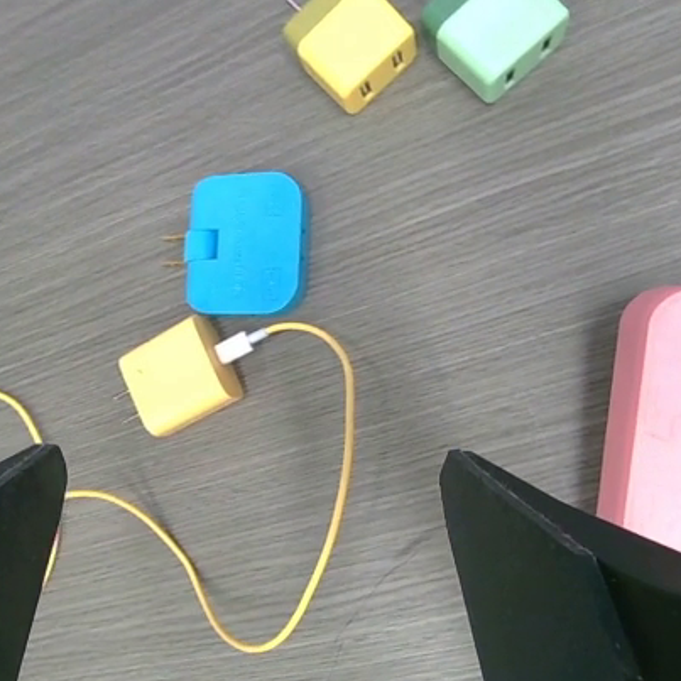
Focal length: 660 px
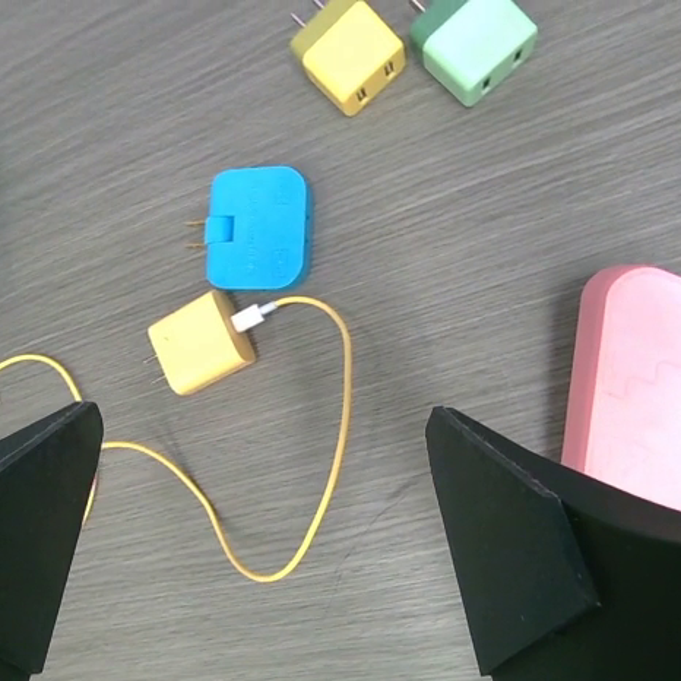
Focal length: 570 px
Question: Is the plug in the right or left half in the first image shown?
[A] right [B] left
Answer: [A]

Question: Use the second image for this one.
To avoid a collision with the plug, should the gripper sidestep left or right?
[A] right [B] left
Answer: [B]

